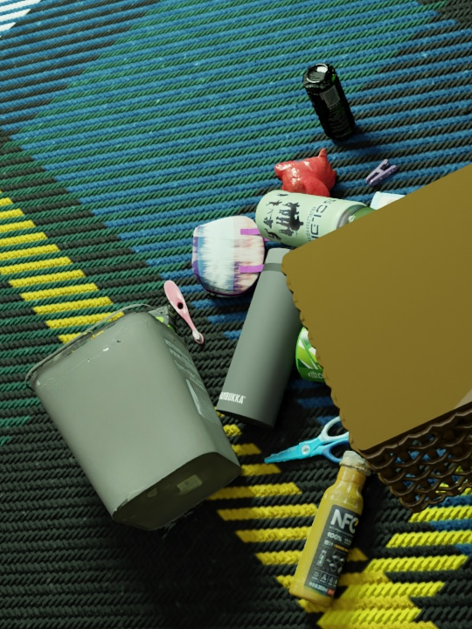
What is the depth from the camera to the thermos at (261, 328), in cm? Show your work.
Edge pixels: (289, 249), (234, 417)
True size across the view ~ 24.5 cm
Size in the image = sqrt((289 - 234)**2 + (417 - 249)**2) = 177 px
Focal length ~ 800 px
Distance = focal length * true size / size in the image = 800 * 24.5 / 177 = 110.7 cm
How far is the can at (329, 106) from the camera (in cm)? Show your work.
Edge pixels: (313, 64), (346, 138)
True size across the view ~ 12.5 cm
Size in the image = sqrt((346 - 313)**2 + (138 - 64)**2) = 81 px
Distance = focal length * true size / size in the image = 800 * 12.5 / 81 = 123.5 cm
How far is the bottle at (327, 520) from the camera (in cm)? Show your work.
Edge pixels: (359, 455), (308, 601)
True size across the view ~ 19.1 cm
Size in the image = sqrt((359 - 308)**2 + (601 - 455)**2) = 155 px
Distance = focal length * true size / size in the image = 800 * 19.1 / 155 = 98.6 cm
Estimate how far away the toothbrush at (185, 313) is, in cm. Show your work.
Edge pixels: (166, 280), (201, 344)
True size across the view ~ 11.1 cm
Size in the image = sqrt((201 - 166)**2 + (344 - 280)**2) = 73 px
Distance = focal length * true size / size in the image = 800 * 11.1 / 73 = 121.6 cm
